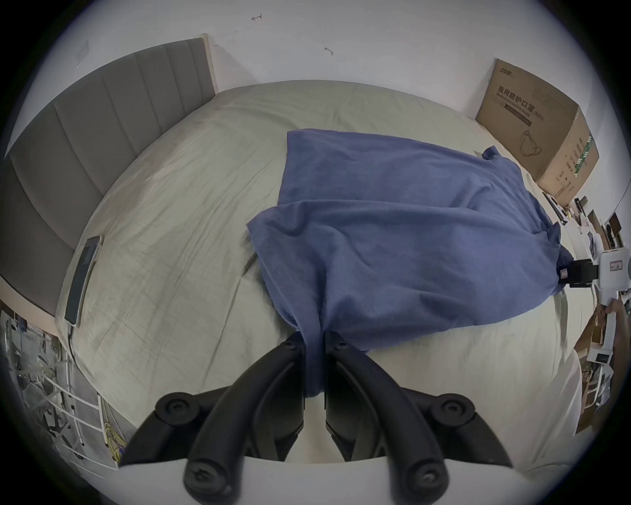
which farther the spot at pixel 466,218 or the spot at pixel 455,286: spot at pixel 466,218
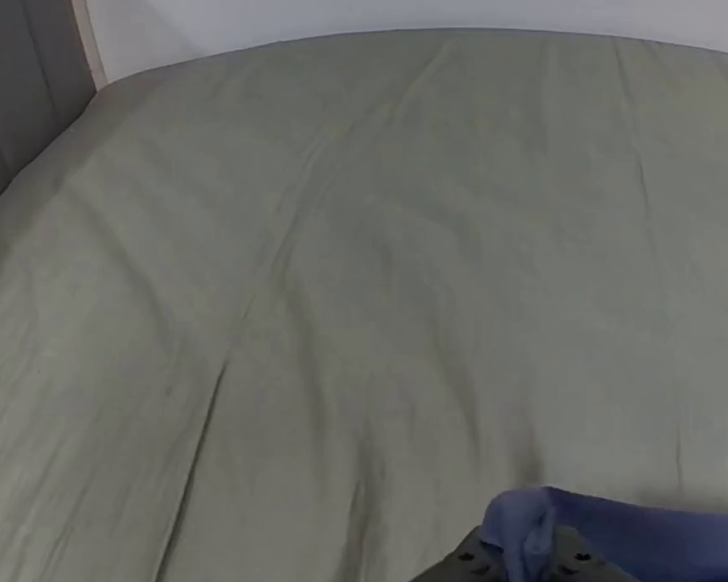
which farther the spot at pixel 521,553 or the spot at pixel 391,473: spot at pixel 391,473
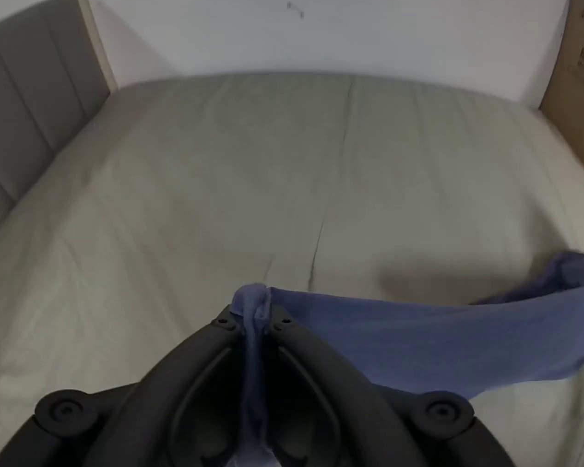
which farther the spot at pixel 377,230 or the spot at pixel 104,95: spot at pixel 104,95
